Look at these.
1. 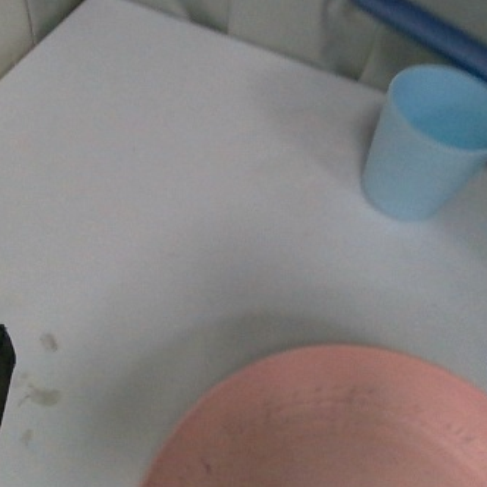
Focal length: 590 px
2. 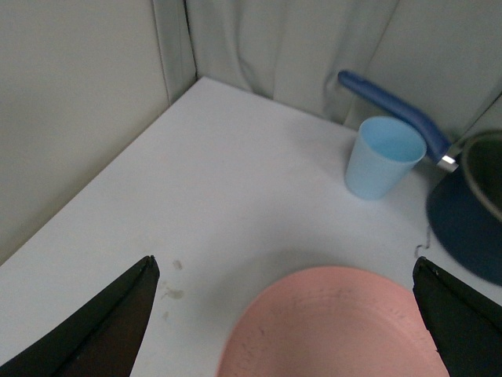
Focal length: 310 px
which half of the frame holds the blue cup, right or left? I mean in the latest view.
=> right
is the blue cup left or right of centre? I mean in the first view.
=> right
